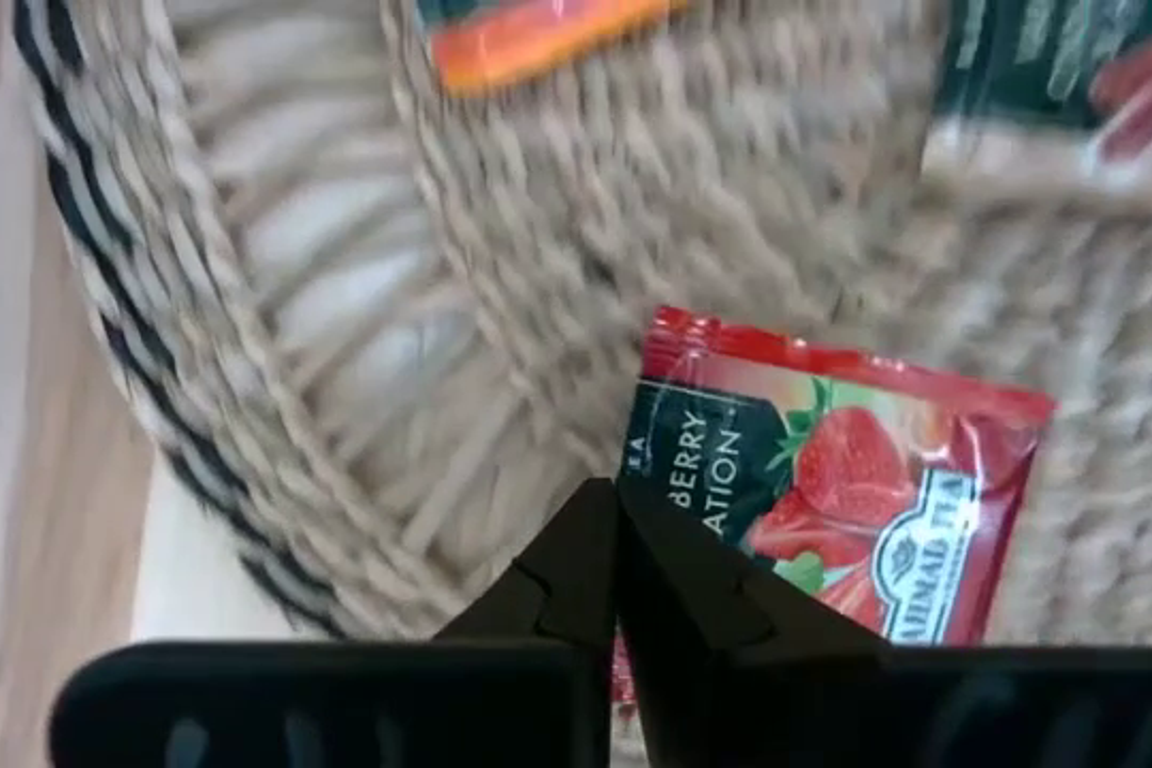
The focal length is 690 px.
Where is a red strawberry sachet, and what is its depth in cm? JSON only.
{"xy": [845, 457], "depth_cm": 11.5}
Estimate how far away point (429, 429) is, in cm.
12.7
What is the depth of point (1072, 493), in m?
0.125
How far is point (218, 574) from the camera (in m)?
0.134
